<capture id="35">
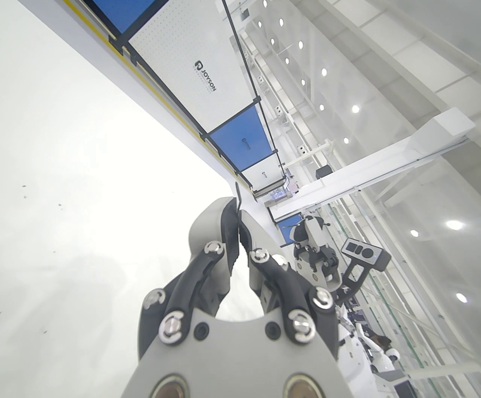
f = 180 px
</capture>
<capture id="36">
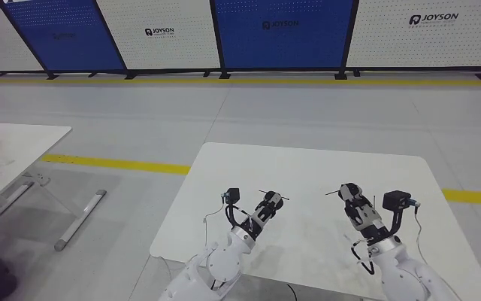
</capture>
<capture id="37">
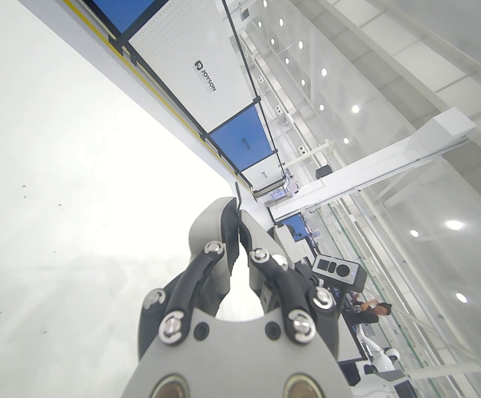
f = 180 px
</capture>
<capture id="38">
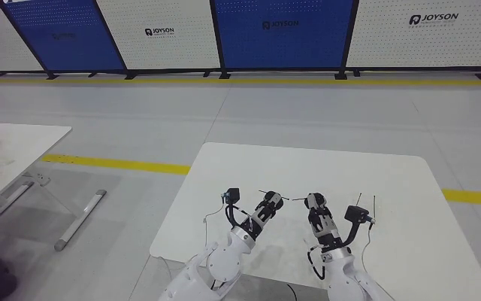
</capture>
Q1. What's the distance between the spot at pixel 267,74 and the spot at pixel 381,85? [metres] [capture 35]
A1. About 3.49 m.

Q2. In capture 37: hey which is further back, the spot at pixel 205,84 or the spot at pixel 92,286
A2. The spot at pixel 205,84.

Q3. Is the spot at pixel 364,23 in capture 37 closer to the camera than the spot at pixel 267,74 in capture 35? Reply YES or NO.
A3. YES.

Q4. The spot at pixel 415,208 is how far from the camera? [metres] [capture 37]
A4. About 3.40 m.

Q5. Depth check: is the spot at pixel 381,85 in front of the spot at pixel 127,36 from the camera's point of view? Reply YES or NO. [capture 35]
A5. NO.

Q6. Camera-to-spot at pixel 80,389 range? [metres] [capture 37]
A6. About 0.12 m.

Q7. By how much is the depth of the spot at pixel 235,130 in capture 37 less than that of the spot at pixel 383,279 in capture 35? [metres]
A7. 1.91 m.

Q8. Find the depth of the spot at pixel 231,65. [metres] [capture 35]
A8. About 1.78 m.

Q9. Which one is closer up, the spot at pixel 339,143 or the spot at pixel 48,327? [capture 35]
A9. The spot at pixel 48,327.

